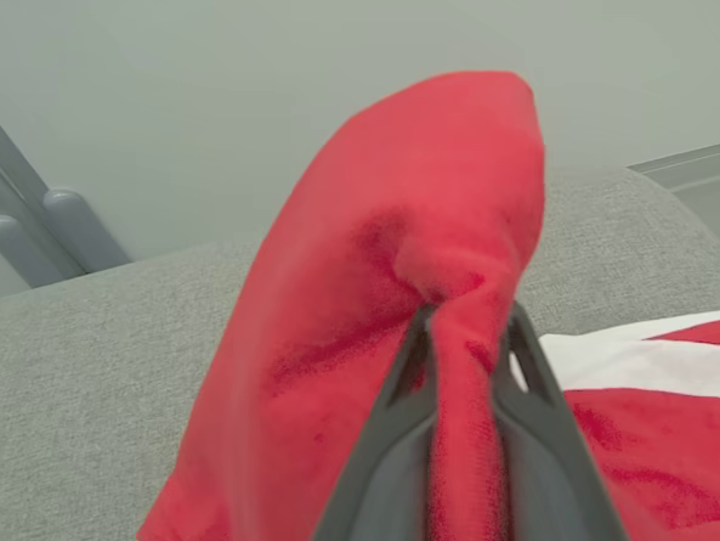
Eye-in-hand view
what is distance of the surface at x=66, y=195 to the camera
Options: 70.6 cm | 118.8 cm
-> 70.6 cm
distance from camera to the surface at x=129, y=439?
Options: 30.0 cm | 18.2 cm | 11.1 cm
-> 30.0 cm
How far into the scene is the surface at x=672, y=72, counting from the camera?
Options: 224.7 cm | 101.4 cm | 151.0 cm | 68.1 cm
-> 68.1 cm
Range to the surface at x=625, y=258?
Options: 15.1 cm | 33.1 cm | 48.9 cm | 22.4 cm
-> 33.1 cm
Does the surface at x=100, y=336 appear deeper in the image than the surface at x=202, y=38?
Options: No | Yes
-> No
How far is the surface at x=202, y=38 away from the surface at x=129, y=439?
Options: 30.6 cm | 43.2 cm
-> 43.2 cm
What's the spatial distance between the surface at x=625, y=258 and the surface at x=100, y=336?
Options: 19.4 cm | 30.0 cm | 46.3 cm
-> 30.0 cm
